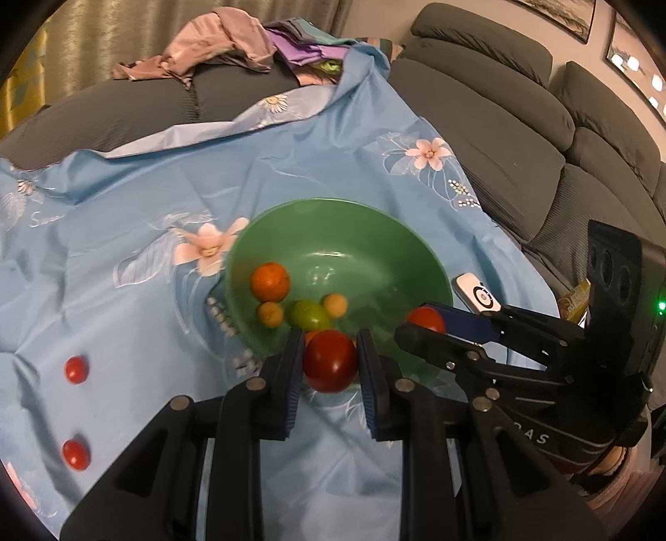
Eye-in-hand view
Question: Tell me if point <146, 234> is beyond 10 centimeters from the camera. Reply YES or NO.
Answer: YES

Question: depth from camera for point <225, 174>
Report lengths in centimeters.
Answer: 39 centimeters

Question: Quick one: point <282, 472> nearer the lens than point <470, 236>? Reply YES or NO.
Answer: YES

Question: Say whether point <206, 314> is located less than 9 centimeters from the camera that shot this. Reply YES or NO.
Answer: NO

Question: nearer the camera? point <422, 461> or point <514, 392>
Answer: point <422, 461>

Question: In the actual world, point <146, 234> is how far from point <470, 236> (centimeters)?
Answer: 53 centimeters

